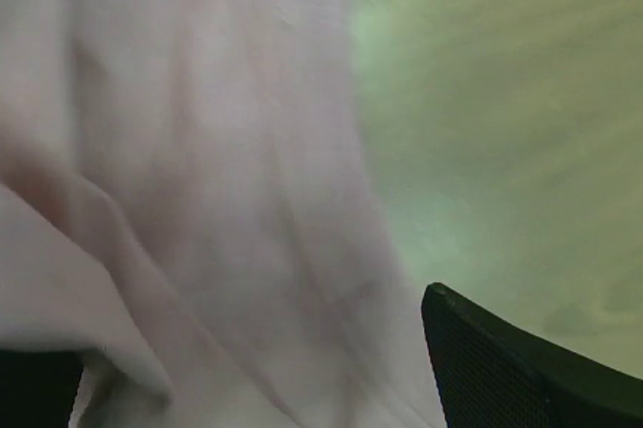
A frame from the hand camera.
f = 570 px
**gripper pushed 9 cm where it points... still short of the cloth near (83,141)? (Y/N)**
N

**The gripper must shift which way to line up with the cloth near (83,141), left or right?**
left

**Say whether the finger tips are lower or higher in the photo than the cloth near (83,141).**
lower

